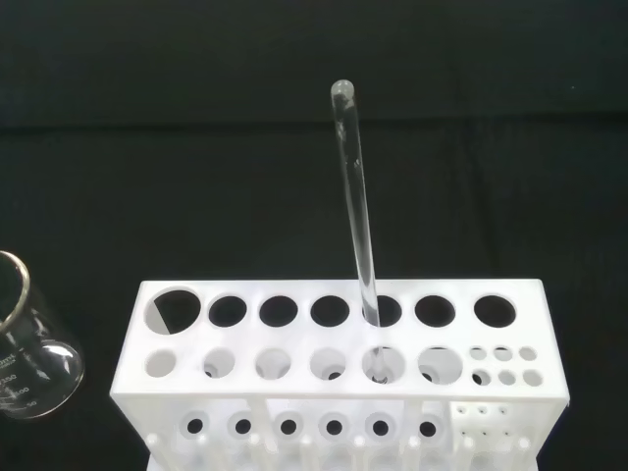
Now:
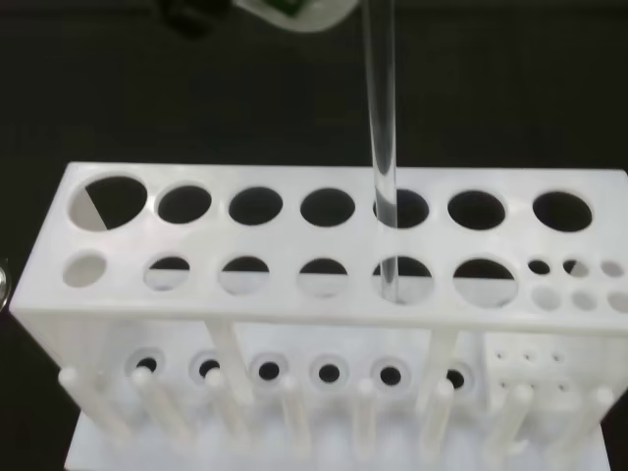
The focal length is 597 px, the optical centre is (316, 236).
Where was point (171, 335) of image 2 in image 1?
[212, 400]
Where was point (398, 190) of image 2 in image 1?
[379, 297]
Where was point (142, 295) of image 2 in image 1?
[203, 382]
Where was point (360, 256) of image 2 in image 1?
[354, 347]
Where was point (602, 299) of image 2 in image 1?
[520, 376]
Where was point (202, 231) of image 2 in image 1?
[241, 331]
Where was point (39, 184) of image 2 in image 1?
[100, 279]
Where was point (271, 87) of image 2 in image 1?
[279, 189]
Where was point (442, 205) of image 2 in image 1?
[410, 308]
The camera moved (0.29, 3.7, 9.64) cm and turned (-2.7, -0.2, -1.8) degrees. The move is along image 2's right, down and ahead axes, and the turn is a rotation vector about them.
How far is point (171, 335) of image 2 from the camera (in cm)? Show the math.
Match in image 1: (212, 400)
Lens distortion: small
Without the rotation = (212, 400) rotated by (2.7, 0.2, 1.8) degrees = (211, 367)
Shift in x = 211 − 171 = 40 px
Pixels from centre = 211 − 316 = -105 px
Depth = (focal length × move right − pixels from centre × move ahead) / shift = (597 × 0.29 − (-105) × 9.64) / 40 = (173.13 − (-1012.2)) / 40 = 1185.33 / 40 = 29.6 cm
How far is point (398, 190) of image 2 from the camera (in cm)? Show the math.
Match in image 1: (379, 297)
Lens distortion: small
Without the rotation = (379, 297) rotated by (2.7, 0.2, 1.8) degrees = (379, 271)
Shift in y = 271 − 190 = 81 px
Pixels from centre = 271 − 236 = 35 px
Depth = (focal length × move down − pixels from centre × move ahead) / shift = (597 × 3.7 − 35 × 9.64) / 81 = (2208.9 − 337.4) / 81 = 1871.5 / 81 = 23.1 cm
